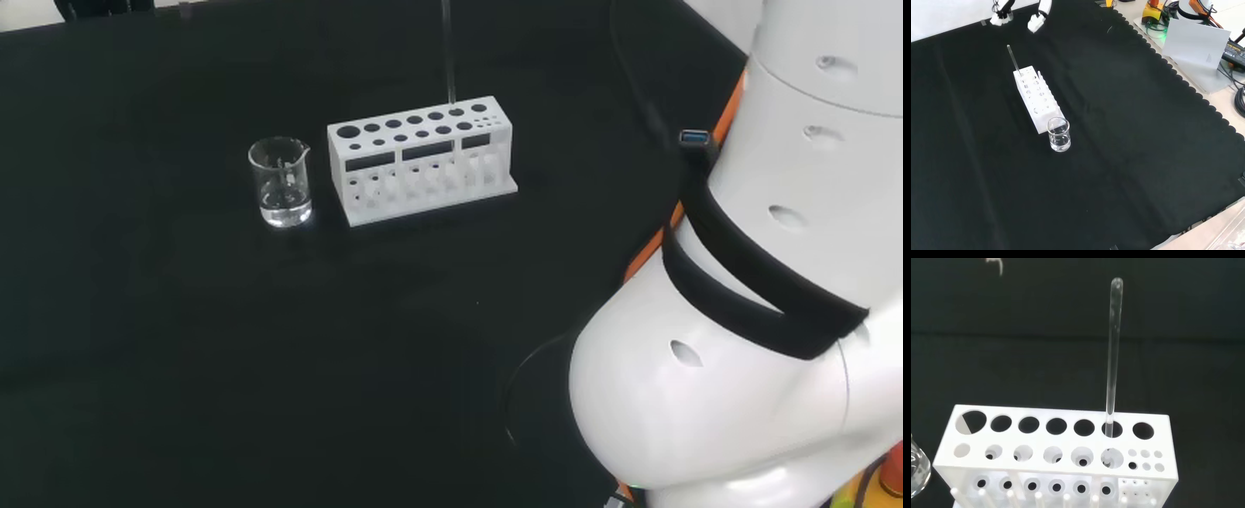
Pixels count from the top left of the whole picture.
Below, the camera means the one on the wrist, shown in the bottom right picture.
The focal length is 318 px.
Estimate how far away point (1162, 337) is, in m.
0.54
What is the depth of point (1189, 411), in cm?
44.2
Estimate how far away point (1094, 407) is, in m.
0.45
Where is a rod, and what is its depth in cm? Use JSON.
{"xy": [1112, 351], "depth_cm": 26.3}
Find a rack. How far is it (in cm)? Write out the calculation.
Pixel: (1057, 466)
Edges: (935, 456), (1174, 456)
Size in pixels = 1174 - 935 = 239 px
Actual size ≈ 22.6 cm
Distance from the camera = focal length × actual size / size in pixels = 318 × 22.6 / 239 = 30.1 cm
